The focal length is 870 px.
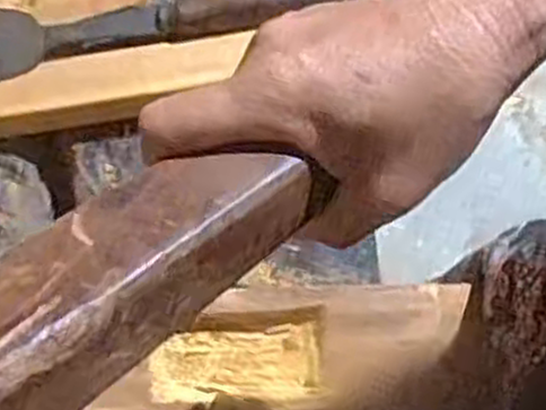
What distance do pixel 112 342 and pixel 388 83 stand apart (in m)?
0.12

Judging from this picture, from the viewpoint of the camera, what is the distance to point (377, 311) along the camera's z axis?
1.830 feet

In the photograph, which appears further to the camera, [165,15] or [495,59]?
[165,15]

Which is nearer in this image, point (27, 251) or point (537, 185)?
point (27, 251)

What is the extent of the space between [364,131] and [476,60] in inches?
1.66

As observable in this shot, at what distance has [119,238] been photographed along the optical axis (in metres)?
0.26

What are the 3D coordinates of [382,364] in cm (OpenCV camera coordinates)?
(6.9, 9.9, 55.5)

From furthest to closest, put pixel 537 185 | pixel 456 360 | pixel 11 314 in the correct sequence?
pixel 537 185 > pixel 456 360 > pixel 11 314

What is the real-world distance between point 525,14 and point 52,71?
0.41 metres

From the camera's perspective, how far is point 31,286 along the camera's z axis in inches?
9.68

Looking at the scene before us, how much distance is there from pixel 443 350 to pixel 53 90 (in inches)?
12.48

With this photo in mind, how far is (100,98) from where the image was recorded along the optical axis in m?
0.60

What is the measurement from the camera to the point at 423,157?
0.28m

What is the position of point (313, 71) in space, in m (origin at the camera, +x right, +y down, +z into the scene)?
(0.013, -0.043, 0.279)

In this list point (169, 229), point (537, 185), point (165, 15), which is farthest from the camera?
point (537, 185)

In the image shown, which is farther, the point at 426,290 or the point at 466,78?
the point at 426,290

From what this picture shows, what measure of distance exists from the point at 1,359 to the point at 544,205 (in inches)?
47.84

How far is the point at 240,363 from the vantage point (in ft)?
1.84

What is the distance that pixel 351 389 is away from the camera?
1.819 ft

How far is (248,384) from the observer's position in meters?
0.56

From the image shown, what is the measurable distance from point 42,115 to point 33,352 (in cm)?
39.5

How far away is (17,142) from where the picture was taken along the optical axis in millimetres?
624

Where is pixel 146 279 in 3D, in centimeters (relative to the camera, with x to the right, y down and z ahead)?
(-3.7, 2.1, 25.3)
